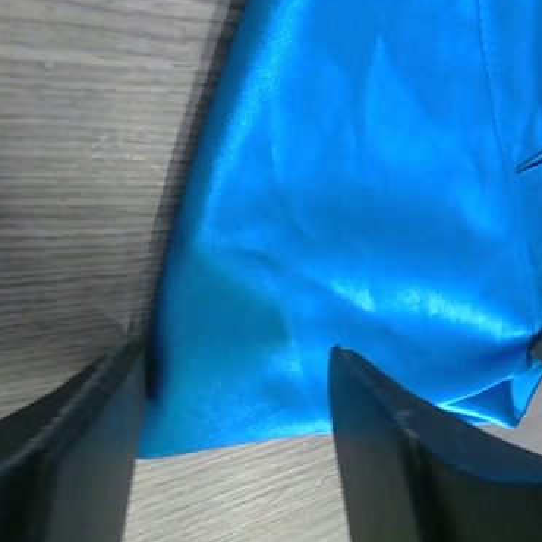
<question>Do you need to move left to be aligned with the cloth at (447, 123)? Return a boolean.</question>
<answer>false</answer>
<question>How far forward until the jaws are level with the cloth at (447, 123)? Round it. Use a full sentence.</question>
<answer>Projected onto the approach axis, the distance from the fingertips to the cloth at (447, 123) comes to 8 cm.</answer>
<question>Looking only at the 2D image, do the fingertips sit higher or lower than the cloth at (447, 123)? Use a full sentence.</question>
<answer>The fingertips are lower in the 2D image.</answer>
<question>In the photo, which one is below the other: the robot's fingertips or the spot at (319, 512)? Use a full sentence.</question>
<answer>In the photo, the spot at (319, 512) is below the robot's fingertips.</answer>
